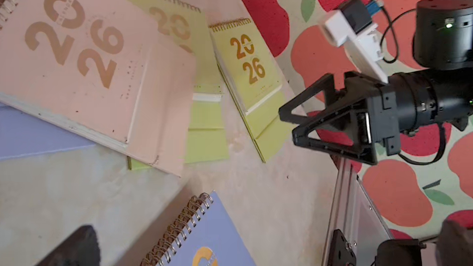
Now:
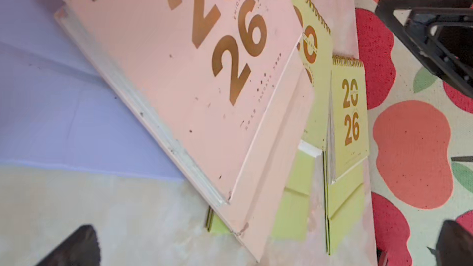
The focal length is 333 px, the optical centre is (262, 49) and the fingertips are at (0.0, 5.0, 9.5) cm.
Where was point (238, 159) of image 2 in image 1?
[126, 117]
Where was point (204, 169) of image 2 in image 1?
[98, 130]
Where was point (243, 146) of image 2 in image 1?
[128, 109]
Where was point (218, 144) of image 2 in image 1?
[105, 113]
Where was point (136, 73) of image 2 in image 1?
[24, 94]
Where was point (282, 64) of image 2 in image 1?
[146, 49]
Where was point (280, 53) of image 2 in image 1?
[142, 43]
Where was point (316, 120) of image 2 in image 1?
[206, 76]
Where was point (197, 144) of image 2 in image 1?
[86, 117]
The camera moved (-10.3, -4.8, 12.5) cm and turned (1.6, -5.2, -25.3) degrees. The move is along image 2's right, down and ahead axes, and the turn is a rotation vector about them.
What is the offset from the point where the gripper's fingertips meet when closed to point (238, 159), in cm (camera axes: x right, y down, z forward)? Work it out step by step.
Same point in image 1: (126, 117)
Lens distortion: small
Corrected for the turn = (126, 117) rotated by (-1.6, 5.2, 25.3) degrees = (142, 68)
Parallax in x = 142 - 238 = -96 px
Pixels from centre = 142 - 262 = -120 px
Depth = (focal length * move right - pixels from centre * move ahead) / parallax = (333 * (-10.3) - (-120) * 12.5) / (-96) = (-3429.9 - (-1500)) / (-96) = -1929.9 / (-96) = 20.1 cm
Right of the camera: about -1.5 cm
Down from the camera: about 6.2 cm
From the fingertips = (right, down, depth) - fingertips = (-1.5, 6.2, 20.1) - (0.0, 5.0, 9.5) = (-1.5, 1.2, 10.6) cm
Between the fingers? no
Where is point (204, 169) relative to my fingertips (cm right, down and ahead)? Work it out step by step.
Same point in image 1: (98, 130)
Lens distortion: small
Corrected for the turn = (98, 130) rotated by (-1.6, 5.2, 25.3) degrees = (113, 67)
Parallax in y = 67 - 169 = -102 px
Pixels from centre = 67 - 49 = 18 px
Depth = (focal length * move down - pixels from centre * move ahead) / parallax = (333 * (-4.8) - 18 * 12.5) / (-102) = (-1598.4 - 225) / (-102) = -1823.4 / (-102) = 17.9 cm
Right of the camera: about -3.1 cm
Down from the camera: about 6.0 cm
From the fingertips = (right, down, depth) - fingertips = (-3.1, 6.0, 17.9) - (0.0, 5.0, 9.5) = (-3.1, 1.0, 8.4) cm
Between the fingers? no
